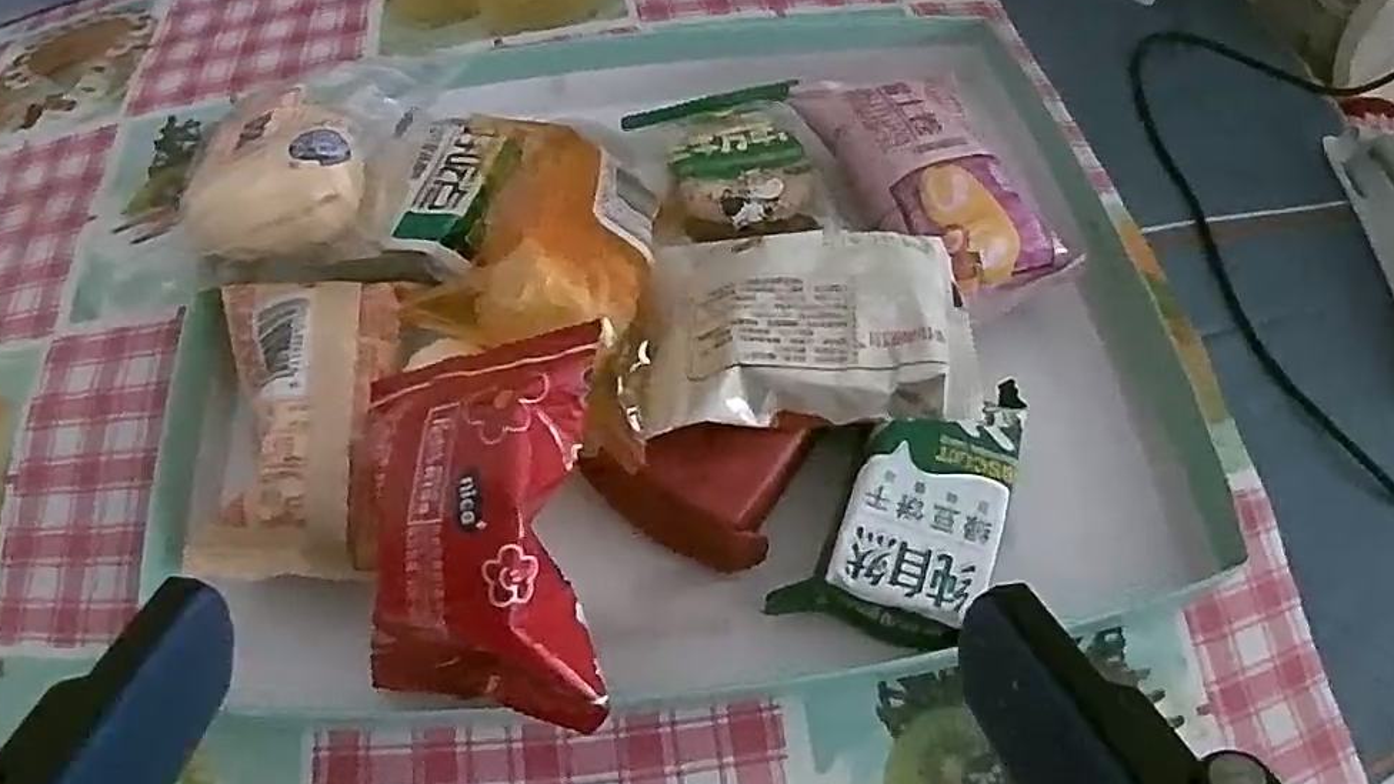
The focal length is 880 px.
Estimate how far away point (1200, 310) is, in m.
0.257
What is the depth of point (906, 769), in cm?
19.0
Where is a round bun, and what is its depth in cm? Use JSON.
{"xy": [279, 186], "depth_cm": 23.3}
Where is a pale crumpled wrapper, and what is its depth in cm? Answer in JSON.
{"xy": [803, 329], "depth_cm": 21.3}
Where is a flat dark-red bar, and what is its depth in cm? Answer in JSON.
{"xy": [703, 486], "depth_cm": 21.1}
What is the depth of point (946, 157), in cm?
25.3
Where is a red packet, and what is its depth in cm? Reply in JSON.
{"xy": [472, 536], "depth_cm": 17.3}
